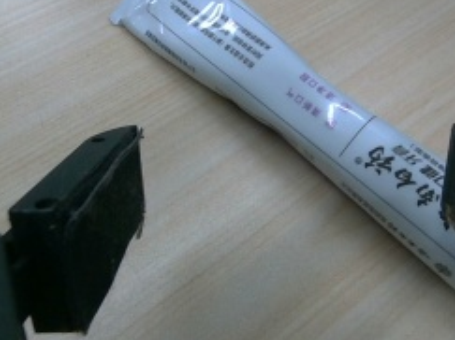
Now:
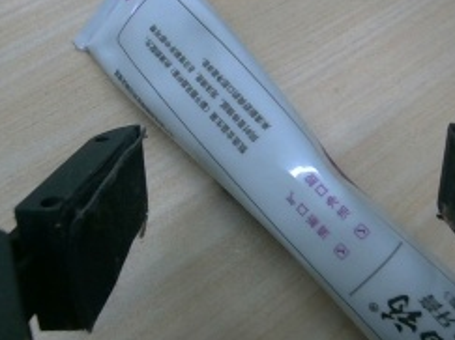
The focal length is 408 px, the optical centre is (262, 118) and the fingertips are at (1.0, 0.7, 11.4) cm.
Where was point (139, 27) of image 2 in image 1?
out of view
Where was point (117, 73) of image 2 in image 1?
[147, 33]
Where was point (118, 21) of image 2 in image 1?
out of view
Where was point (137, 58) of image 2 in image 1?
[164, 18]
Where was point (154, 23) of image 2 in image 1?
out of view
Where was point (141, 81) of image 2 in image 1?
[167, 33]
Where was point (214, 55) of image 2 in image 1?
[226, 8]
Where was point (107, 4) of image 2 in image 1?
out of view
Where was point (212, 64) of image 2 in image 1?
[225, 14]
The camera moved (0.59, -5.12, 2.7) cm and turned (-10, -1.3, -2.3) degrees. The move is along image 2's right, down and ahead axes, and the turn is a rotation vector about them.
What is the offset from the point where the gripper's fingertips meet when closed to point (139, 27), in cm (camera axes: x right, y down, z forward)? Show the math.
Same point in image 1: out of view, so can't triangulate
Depth by eye ≈ 13.2 cm
Right of the camera = (x - centre x) * depth / focal length = (139 - 262) * 13.2 / 408 = -4.0 cm
Down from the camera = (y - centre y) * depth / focal length = (27 - 118) * 13.2 / 408 = -2.9 cm
Offset = (right, down, depth) - fingertips = (-4.0, -2.9, 13.2) - (1.0, 0.7, 11.4) = (-5.0, -3.6, 1.8) cm
Would closing now pinch that exact spot? no
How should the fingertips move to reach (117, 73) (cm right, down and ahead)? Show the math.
Same point in image 1: (147, 33)
Lens distortion: small
Corrected for the turn = (147, 33) rotated by (10, 1.3, 2.3) degrees = (156, -49)
Disparity in y = -49 - 73 = -122 px
Pixels from centre = -49 - 118 = -167 px
Depth = (focal length * move down - pixels from centre * move ahead) / disparity = (408 * (-5.12) - (-167) * 2.7) / (-122) = (-2088.96 - (-450.9)) / (-122) = -1638.06 / (-122) = 13.4 cm
Right of the camera = (x - centre x) * depth / focal length = (117 - 262) * 13.4 / 408 = -4.8 cm
Down from the camera = (y - centre y) * depth / focal length = (73 - 118) * 13.4 / 408 = -1.5 cm
Offset = (right, down, depth) - fingertips = (-4.8, -1.5, 13.4) - (1.0, 0.7, 11.4) = (-5.8, -2.2, 2.0) cm
Would closing now pinch that exact spot? no
